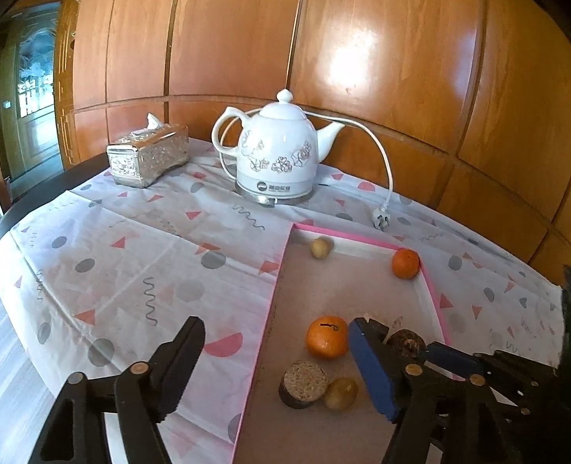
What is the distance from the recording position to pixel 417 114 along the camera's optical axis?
15.60 inches

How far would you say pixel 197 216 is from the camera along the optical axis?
1.162 feet

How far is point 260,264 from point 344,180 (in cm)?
29.5

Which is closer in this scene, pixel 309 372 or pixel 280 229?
pixel 309 372

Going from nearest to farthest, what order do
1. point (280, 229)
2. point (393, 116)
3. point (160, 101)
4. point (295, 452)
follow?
1. point (295, 452)
2. point (280, 229)
3. point (393, 116)
4. point (160, 101)

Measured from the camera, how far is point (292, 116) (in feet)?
1.196

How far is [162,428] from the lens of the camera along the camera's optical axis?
0.379 ft

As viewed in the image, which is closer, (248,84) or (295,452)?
(295,452)

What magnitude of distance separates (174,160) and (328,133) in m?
0.337

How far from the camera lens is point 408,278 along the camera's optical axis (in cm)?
28.9

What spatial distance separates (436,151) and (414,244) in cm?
23.1

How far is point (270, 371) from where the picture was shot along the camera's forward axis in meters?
0.174

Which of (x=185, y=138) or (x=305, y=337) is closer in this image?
(x=305, y=337)

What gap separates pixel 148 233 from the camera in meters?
0.305

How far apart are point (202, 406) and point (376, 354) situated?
145mm

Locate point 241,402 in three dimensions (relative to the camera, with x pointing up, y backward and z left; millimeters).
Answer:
(-132, -149, 33)

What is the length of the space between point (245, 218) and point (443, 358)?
1.001ft

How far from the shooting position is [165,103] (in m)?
0.579

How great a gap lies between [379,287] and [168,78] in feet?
2.417

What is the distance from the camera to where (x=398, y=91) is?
38.9 cm

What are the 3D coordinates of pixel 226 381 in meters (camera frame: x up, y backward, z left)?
(-0.120, -0.162, 0.047)

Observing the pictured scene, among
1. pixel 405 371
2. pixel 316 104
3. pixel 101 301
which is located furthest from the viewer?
pixel 316 104

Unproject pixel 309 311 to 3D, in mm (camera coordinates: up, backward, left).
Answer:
(-80, -233, -25)
